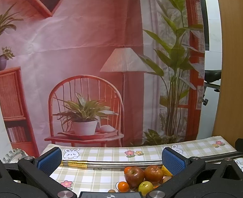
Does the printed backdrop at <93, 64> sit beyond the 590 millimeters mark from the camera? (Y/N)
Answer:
Y
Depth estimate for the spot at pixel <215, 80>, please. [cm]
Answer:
~98.0 centimeters
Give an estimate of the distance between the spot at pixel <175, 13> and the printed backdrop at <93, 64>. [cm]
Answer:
~52.7 centimeters
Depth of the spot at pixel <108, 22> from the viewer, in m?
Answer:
~0.701 meters
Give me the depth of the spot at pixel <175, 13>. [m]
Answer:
~0.725 meters
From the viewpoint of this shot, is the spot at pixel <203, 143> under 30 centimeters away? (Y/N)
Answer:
N
